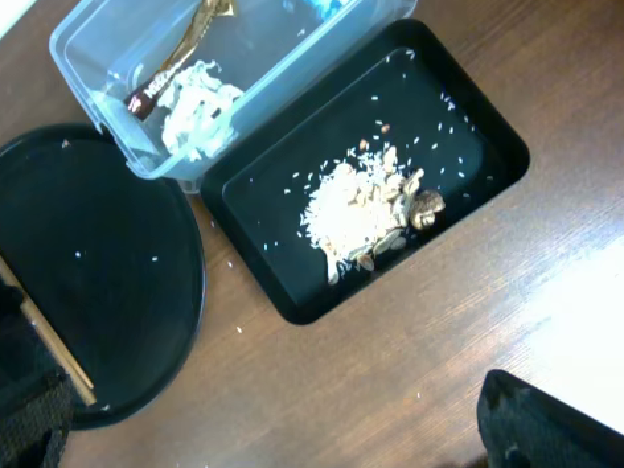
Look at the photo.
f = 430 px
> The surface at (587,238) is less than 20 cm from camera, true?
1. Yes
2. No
2. No
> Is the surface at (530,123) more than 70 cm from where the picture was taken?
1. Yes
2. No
2. No
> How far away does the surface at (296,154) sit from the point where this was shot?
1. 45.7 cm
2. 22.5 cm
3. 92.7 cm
1. 45.7 cm
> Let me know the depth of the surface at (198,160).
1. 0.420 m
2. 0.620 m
1. 0.420 m
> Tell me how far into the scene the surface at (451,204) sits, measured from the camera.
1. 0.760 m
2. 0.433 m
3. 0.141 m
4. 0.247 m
2. 0.433 m
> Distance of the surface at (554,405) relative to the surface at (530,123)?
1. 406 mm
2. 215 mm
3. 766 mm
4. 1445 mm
1. 406 mm
